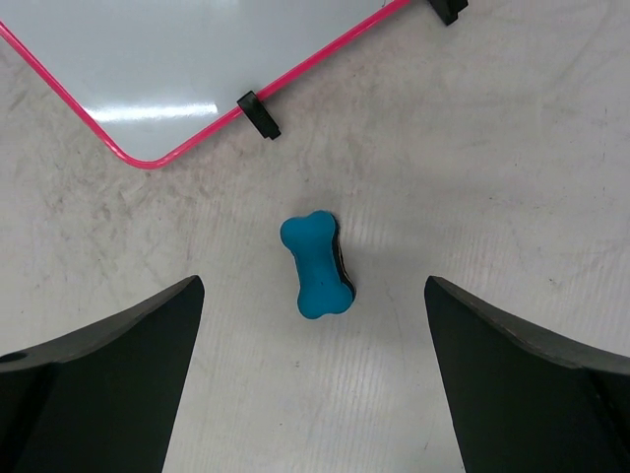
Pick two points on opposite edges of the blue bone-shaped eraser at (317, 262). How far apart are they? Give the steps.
Actual size ≈ 6.7 cm
Opposite edges: (306, 216), (330, 312)
Apparent size = √((330 − 306)² + (312 − 216)²) = 99 px
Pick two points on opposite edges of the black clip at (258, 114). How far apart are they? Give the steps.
Actual size ≈ 3.4 cm
Opposite edges: (243, 95), (276, 137)
Apparent size = √((276 − 243)² + (137 − 95)²) = 53 px
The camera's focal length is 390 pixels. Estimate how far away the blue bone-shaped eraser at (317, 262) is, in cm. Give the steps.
Distance = focal length × actual size ÷ apparent size = 390 × 6.7 ÷ 99 = 26.4 cm
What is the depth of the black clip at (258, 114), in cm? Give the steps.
Distance = focal length × actual size ÷ apparent size = 390 × 3.4 ÷ 53 = 25.0 cm
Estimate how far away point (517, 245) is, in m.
0.256
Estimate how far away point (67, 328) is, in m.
0.329
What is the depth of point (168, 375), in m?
0.118
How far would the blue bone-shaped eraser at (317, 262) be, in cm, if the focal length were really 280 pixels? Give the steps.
Distance = focal length × actual size ÷ apparent size = 280 × 6.7 ÷ 99 = 18.9 cm
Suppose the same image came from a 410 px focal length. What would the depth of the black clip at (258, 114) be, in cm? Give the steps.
Distance = focal length × actual size ÷ apparent size = 410 × 3.4 ÷ 53 = 26.3 cm
